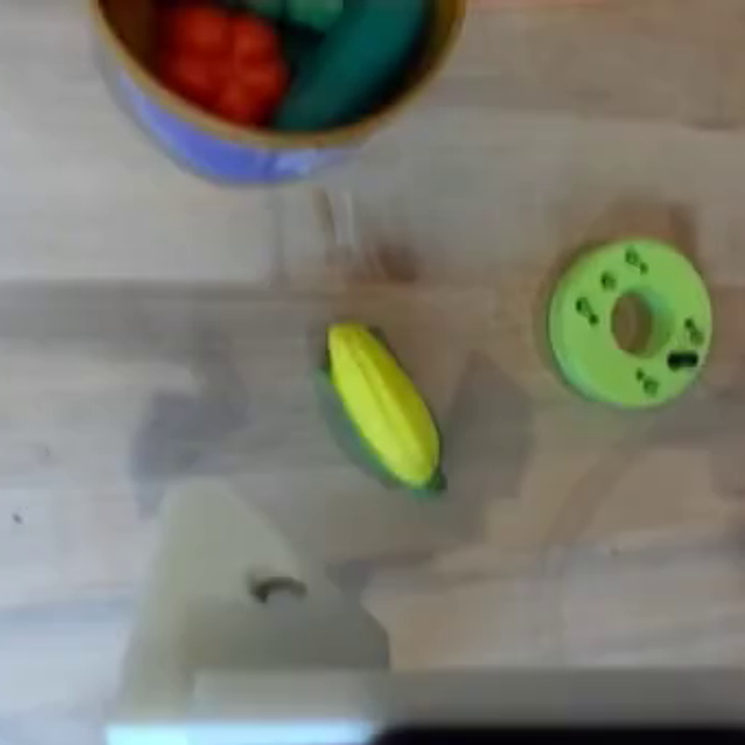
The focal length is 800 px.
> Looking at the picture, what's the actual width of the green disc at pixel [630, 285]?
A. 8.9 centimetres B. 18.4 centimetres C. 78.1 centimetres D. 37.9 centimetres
A
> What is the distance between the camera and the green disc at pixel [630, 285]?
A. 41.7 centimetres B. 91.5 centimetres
A
